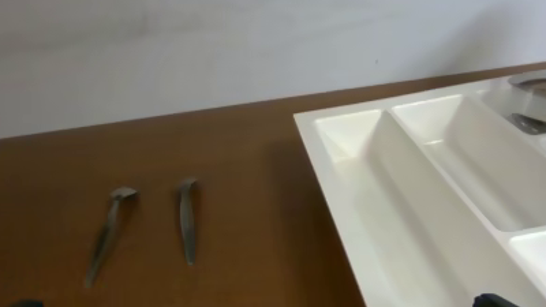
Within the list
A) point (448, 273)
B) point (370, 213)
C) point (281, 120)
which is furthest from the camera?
point (281, 120)

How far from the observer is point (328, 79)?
61.9 cm

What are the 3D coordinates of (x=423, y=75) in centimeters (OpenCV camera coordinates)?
(20.9, -10.8, 62.1)

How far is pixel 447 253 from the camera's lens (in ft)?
1.064

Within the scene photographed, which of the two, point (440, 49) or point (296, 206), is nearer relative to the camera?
point (296, 206)

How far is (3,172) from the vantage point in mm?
548

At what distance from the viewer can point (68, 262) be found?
38.1cm

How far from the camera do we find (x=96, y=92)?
613 millimetres

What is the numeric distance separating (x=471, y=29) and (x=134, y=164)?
466 mm

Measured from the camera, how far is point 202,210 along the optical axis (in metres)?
0.422

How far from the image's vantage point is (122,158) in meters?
0.534

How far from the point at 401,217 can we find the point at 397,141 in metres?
0.083

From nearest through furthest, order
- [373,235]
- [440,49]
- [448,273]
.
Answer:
[448,273] → [373,235] → [440,49]

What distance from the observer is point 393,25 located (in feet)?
1.922

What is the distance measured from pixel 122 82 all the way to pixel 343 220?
42.2cm

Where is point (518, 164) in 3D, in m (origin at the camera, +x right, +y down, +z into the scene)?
(0.205, 0.009, 0.373)

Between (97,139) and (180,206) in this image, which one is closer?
(180,206)

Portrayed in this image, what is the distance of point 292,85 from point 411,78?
16.5cm

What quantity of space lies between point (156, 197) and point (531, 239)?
33.1 cm

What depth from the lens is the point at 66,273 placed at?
1.211 feet

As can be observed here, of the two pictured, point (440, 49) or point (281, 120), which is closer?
point (281, 120)

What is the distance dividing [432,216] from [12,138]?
0.583 m

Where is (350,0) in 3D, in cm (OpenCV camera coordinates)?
(9.8, -19.3, 56.8)
